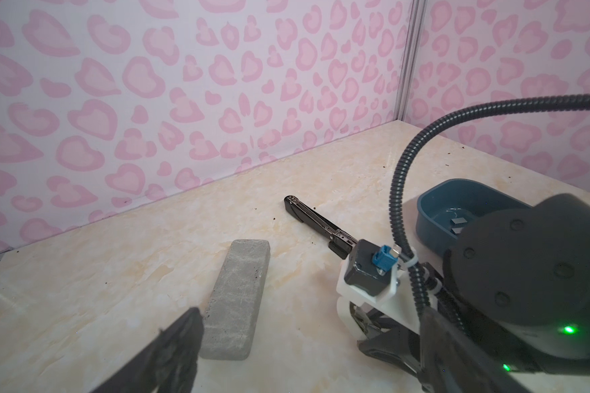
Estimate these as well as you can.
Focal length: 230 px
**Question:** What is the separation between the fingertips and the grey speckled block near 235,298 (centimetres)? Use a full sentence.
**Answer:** Distance from the claw tips to the grey speckled block near 235,298 is estimated at 25 centimetres.

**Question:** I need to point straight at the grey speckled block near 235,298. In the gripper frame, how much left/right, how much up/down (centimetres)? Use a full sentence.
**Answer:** In gripper coordinates, pointing the fingers straight at the grey speckled block near 235,298 calls for a shift of 10 centimetres to the left and 17 centimetres down.

